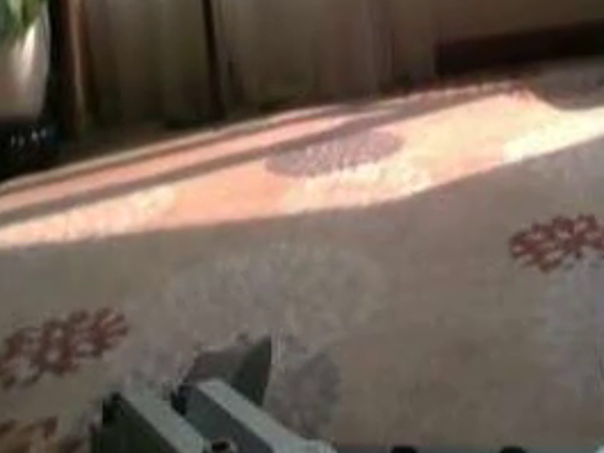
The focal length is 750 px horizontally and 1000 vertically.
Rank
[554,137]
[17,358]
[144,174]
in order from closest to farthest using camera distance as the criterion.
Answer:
1. [17,358]
2. [554,137]
3. [144,174]

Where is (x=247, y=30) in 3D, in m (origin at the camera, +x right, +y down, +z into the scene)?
(-0.192, -0.532, 2.672)

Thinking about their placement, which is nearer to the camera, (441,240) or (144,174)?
(441,240)

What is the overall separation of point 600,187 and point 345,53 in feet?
4.54

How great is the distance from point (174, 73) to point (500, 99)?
123.8 centimetres

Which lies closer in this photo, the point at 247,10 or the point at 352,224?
the point at 352,224

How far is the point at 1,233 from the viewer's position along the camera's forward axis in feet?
5.73

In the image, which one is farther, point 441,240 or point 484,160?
point 484,160

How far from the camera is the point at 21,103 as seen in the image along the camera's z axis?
222.9cm

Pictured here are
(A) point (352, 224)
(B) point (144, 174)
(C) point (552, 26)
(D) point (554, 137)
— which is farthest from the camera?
(C) point (552, 26)

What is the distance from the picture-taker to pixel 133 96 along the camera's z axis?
112.43 inches

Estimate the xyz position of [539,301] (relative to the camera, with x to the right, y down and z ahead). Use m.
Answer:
(0.315, 0.075, 0.966)

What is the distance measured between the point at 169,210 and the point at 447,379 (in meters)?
0.96

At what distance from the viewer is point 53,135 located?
2321 millimetres

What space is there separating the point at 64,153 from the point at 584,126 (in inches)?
64.29

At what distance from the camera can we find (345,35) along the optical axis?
2.55 m

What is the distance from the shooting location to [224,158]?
2.05 metres

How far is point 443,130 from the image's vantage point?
6.255 feet

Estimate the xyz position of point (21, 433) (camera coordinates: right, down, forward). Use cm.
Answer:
(-32.4, 17.8, 94.5)

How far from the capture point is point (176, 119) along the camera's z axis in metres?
2.75

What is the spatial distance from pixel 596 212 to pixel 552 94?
3.052ft

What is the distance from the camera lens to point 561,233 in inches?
44.93

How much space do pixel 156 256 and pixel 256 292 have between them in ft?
1.06
